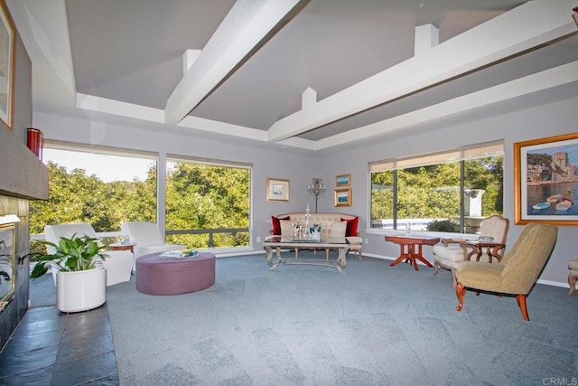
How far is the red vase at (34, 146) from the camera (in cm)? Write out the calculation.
Edges: (39, 129), (39, 159)
Real size ≈ 28.4 cm
Size in the image = 159 − 129 = 30 px
Focal length ≈ 290 px
Distance = focal length × real size ÷ size in the image = 290 × 28.4 ÷ 30 = 274.5 cm
